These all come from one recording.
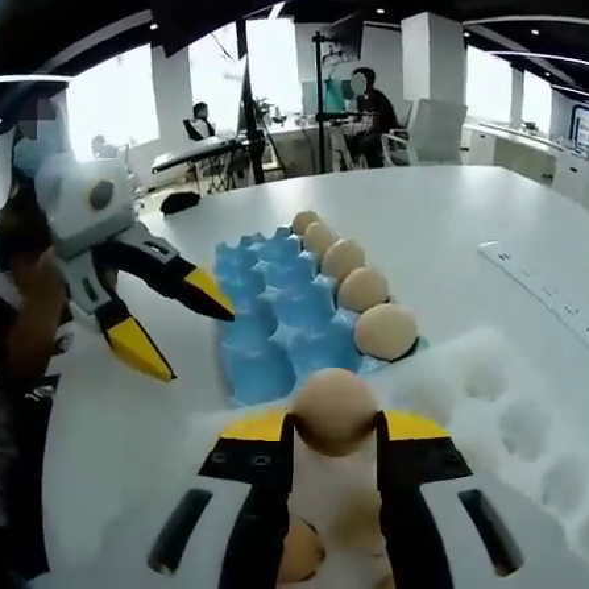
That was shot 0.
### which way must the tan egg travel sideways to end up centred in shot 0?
left

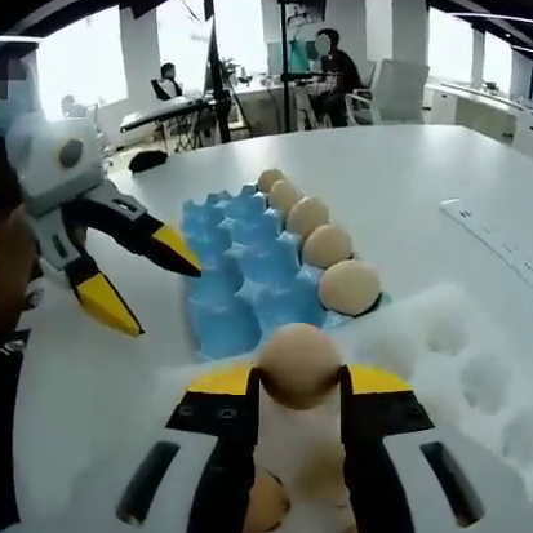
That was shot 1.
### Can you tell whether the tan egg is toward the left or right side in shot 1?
right

